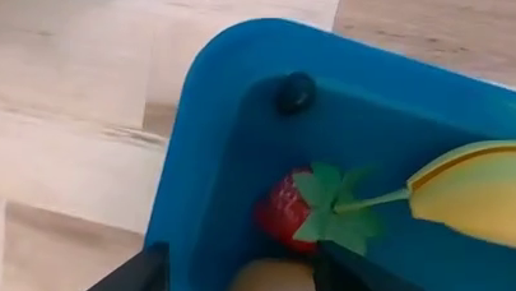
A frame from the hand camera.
Which vertical edge of the frame is the closest one to the banana located at x=515, y=192, right or left?
[a] right [b] left
Answer:
[a]
If I'm facing the camera, should I look to my left or right of the banana located at x=515, y=192 to find the strawberry located at x=297, y=218?
[a] right [b] left
Answer:
[a]
